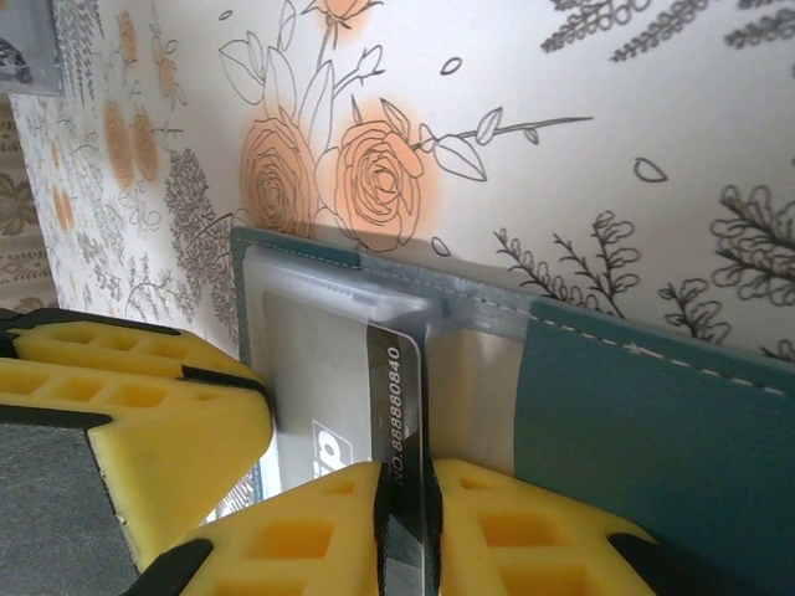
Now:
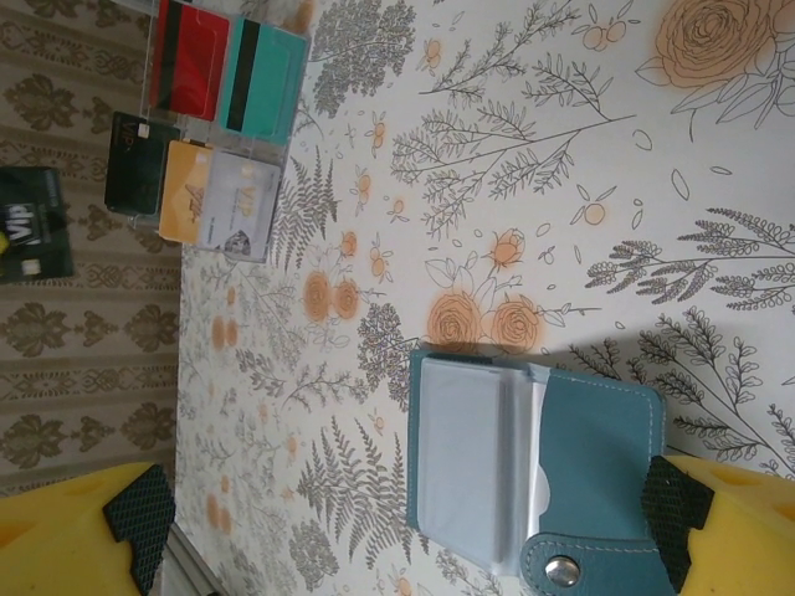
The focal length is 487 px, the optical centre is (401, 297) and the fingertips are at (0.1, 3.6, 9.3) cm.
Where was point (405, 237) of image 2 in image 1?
[185, 5]
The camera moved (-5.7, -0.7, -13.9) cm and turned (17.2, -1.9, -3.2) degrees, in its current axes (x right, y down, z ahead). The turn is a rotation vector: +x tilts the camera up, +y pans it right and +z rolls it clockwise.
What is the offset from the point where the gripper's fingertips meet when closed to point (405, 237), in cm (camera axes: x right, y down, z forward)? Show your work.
Same point in image 1: (185, 5)
Lens distortion: small
Corrected for the turn = (185, 5) rotated by (-17.2, 1.9, 3.2) degrees = (239, 171)
Parallax in x = 239 − 405 = -166 px
Pixels from centre = 239 − 401 = -162 px
Depth = (focal length × move right − pixels from centre × move ahead) ÷ parallax = (487 × (-5.7) − (-162) × (-13.9)) ÷ (-166) = (-2775.9 − 2251.8) ÷ (-166) = -5027.7 ÷ (-166) = 30.3 cm
Right of the camera = (x − centre x) × depth ÷ focal length = (405 − 401) × 30.3 ÷ 487 = 0.2 cm
Down from the camera = (y − centre y) × depth ÷ focal length = (237 − 297) × 30.3 ÷ 487 = -3.7 cm
Offset = (right, down, depth) − fingertips = (0.2, -3.7, 30.3) − (0.1, 3.6, 9.3) = (0.1, -7.3, 21.0) cm
Between the fingers? no
